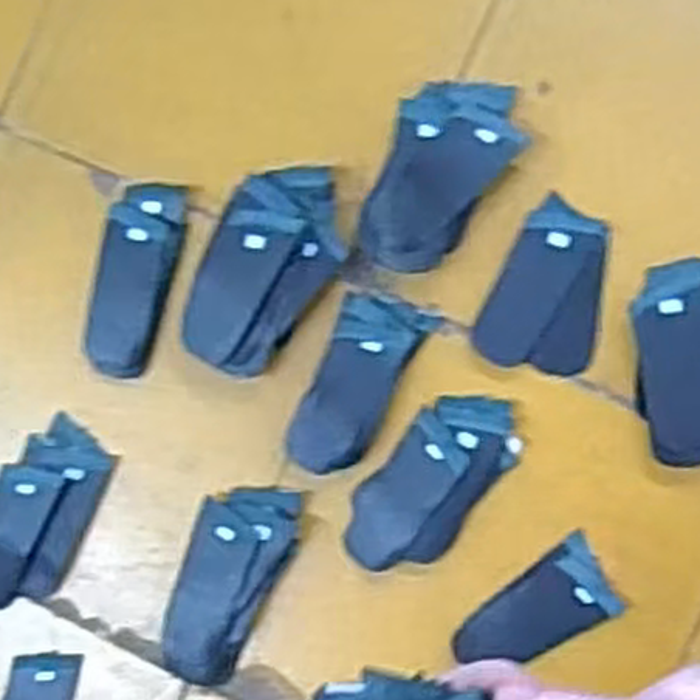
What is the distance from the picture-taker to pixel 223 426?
0.564 m

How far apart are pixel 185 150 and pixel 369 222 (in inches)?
3.87

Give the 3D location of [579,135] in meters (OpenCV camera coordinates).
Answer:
(0.104, -0.097, 0.556)

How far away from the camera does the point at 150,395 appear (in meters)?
0.571

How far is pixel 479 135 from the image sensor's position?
0.545 metres

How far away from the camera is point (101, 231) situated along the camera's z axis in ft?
1.882

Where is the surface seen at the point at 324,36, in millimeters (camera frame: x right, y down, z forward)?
(-12, -146, 575)

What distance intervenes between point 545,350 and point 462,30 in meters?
0.153

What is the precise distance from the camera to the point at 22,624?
574mm

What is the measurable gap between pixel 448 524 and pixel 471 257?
12.2 centimetres

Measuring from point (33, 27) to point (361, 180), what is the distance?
0.177 m

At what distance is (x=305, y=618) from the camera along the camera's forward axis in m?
0.555

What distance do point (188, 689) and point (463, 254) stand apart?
241mm

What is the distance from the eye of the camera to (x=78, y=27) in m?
0.590

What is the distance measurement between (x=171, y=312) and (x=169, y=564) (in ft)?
0.390

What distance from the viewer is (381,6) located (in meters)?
0.573

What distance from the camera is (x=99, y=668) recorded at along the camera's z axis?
56.9 centimetres

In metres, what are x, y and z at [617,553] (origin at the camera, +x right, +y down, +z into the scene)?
(0.119, 0.091, 0.538)
